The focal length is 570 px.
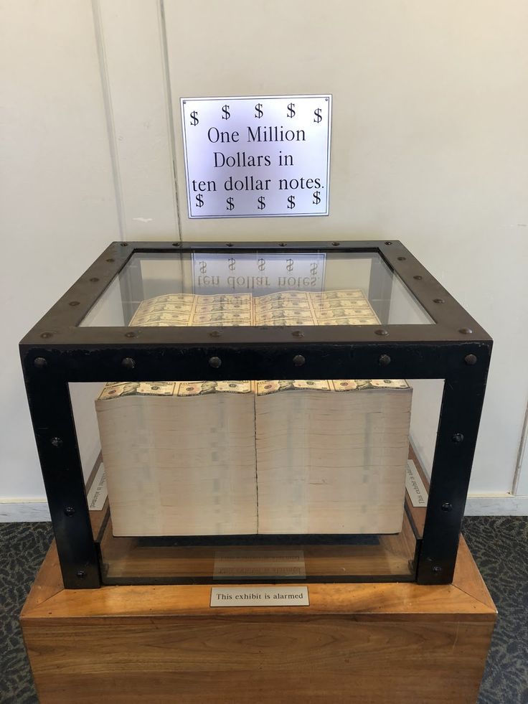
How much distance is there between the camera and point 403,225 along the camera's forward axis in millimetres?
1141

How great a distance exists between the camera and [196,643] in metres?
0.75

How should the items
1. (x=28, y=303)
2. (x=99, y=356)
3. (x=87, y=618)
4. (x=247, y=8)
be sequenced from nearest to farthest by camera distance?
1. (x=99, y=356)
2. (x=87, y=618)
3. (x=247, y=8)
4. (x=28, y=303)

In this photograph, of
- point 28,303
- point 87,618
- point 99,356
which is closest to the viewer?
point 99,356

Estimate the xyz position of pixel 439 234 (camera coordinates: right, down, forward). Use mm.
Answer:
(355, -238, 1151)

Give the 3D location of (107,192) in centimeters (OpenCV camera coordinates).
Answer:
(-31, -31, 111)

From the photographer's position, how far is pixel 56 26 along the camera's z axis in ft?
3.26

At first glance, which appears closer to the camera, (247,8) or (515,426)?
(247,8)

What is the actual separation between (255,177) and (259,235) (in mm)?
113

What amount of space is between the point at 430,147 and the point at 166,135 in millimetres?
501

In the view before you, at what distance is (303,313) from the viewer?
0.78m

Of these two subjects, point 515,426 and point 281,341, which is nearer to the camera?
point 281,341

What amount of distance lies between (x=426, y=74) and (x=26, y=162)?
76cm

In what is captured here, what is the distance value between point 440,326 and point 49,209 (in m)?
0.83

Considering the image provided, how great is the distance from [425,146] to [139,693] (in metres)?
1.03

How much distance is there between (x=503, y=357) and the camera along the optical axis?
129 centimetres

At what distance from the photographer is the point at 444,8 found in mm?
985

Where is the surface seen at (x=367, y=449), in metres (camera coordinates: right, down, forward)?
(0.13, 0.13, 0.73)

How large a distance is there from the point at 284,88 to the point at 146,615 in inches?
35.1

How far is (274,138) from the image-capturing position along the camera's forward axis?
1.06 metres

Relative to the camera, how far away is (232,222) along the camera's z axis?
3.70 ft

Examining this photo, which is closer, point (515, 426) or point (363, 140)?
point (363, 140)

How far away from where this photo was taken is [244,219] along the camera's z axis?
3.69ft
